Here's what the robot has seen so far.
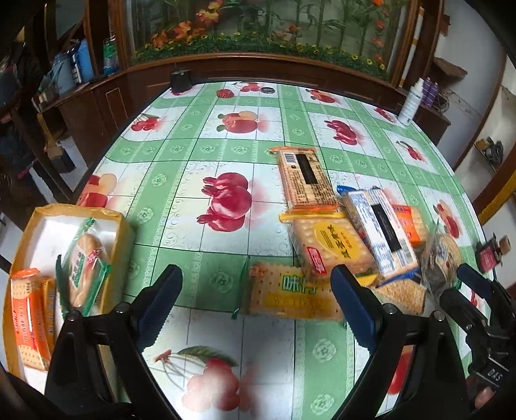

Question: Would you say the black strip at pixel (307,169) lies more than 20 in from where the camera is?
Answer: No

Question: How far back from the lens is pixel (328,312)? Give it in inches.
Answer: 5.8 in

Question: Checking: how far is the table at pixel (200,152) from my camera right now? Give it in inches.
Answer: 11.0 in

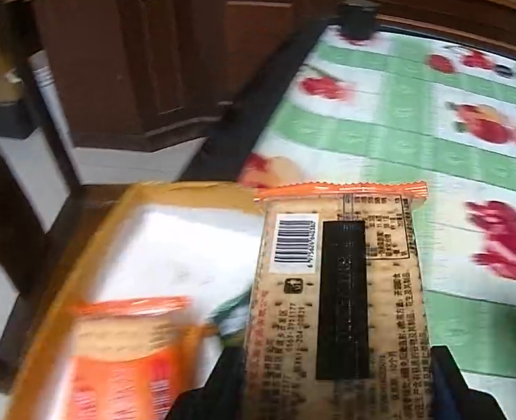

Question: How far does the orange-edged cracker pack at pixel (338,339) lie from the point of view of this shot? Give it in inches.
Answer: 4.2 in

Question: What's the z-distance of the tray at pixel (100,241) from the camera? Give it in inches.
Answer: 9.6 in

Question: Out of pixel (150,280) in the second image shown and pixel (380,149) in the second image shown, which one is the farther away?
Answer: Pixel (380,149) in the second image shown

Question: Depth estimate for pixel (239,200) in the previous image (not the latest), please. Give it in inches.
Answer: 9.1 in

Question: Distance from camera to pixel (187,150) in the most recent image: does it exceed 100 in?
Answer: No

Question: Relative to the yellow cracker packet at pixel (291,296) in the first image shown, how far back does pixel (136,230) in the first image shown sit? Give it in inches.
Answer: 1.8 in

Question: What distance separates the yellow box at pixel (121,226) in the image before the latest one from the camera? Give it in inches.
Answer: 6.2 in

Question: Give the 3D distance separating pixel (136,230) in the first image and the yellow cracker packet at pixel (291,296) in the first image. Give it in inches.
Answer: 7.0 in

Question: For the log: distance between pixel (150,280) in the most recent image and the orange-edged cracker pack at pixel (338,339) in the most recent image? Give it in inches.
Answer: 7.1 in

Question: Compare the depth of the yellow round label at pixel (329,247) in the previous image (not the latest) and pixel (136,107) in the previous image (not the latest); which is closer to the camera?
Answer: The yellow round label at pixel (329,247) in the previous image (not the latest)

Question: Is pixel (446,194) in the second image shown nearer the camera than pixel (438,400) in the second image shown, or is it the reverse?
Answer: Pixel (438,400) in the second image shown

